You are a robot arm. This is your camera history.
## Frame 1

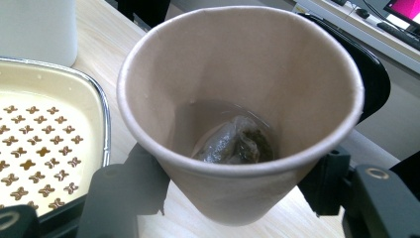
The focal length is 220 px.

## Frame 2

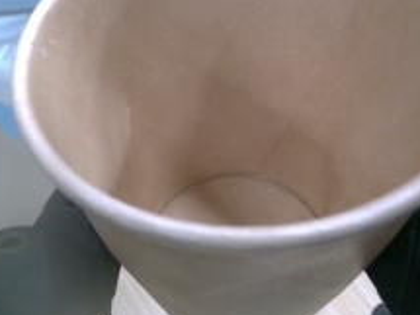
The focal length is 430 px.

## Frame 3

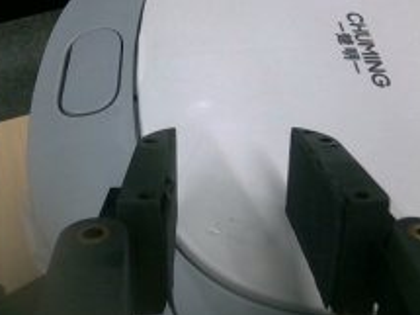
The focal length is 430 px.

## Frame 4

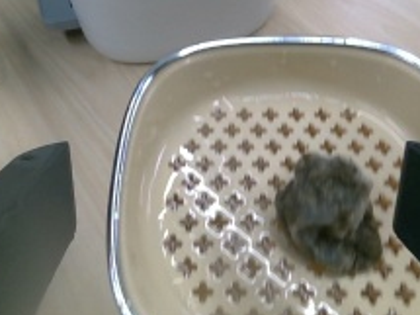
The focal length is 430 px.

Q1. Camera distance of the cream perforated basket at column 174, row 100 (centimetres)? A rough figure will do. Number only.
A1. 19

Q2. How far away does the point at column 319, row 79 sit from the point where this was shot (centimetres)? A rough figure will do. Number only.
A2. 21

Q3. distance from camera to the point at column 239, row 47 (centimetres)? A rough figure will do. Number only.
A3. 20

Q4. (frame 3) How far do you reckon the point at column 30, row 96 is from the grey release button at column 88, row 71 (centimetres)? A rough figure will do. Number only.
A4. 127

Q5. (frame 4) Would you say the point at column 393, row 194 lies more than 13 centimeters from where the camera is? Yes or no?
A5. yes

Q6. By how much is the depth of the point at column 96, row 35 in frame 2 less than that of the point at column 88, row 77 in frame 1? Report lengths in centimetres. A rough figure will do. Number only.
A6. 8

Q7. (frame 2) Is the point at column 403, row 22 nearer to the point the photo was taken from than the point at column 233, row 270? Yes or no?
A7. no

